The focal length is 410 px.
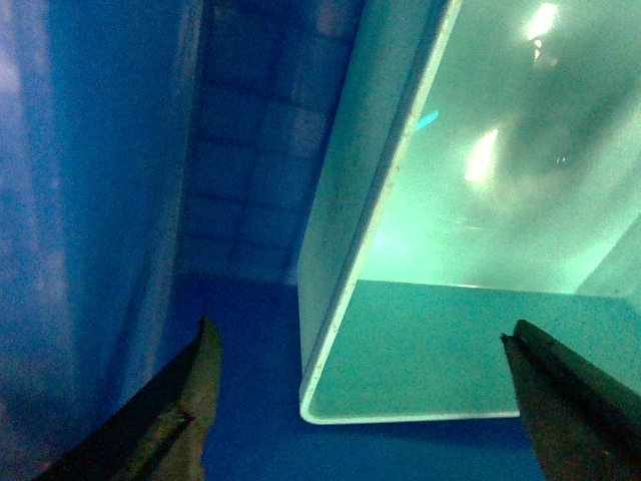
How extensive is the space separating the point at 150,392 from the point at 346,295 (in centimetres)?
8.4

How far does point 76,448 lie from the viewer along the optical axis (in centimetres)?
6.6

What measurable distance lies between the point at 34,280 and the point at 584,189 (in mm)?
321

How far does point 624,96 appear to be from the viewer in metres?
0.248

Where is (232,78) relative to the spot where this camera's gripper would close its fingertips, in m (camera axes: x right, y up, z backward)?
(-0.058, 0.109, -0.104)

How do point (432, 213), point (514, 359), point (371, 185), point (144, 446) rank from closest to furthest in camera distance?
point (144, 446)
point (514, 359)
point (371, 185)
point (432, 213)

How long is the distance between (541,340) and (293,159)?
17.3 centimetres

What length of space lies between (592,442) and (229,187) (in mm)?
207

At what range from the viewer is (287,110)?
214mm

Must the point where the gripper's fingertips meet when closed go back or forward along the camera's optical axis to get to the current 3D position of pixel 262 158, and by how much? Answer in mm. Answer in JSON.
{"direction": "forward", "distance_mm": 127}

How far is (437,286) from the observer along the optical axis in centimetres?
29.4

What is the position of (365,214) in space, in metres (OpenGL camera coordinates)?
(0.011, 0.012, -0.137)

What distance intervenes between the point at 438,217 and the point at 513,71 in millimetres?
93

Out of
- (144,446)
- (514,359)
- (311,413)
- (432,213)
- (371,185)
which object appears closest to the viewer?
(144,446)

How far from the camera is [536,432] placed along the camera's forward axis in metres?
0.088

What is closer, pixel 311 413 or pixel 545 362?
pixel 545 362

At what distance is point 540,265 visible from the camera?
0.312m

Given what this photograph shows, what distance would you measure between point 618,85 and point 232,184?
236 mm

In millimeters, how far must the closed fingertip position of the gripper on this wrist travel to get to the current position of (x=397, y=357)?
151

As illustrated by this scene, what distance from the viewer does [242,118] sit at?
212 millimetres

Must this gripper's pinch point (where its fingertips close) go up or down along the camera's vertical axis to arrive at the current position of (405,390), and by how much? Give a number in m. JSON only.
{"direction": "down", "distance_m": 0.054}

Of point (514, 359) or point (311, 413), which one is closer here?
point (514, 359)

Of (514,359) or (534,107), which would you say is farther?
(534,107)

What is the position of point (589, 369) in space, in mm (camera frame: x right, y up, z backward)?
(51, -24, -81)

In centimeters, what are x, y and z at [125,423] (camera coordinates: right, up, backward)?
(-3.5, -3.0, -6.9)

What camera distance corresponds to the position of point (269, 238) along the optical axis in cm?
26.6

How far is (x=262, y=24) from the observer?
200mm
